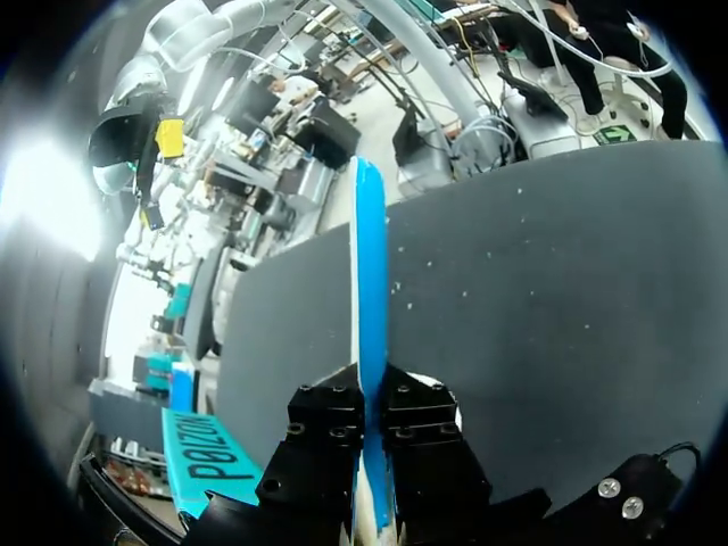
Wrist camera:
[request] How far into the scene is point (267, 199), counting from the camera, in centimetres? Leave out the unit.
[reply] 209.0
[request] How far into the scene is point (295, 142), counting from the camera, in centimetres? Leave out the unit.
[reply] 175.6
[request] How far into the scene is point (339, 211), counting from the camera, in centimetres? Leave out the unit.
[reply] 174.8
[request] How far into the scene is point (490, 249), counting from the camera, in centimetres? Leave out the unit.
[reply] 17.0
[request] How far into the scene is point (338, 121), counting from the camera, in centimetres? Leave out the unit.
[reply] 185.5
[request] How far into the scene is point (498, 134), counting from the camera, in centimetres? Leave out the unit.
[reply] 71.0
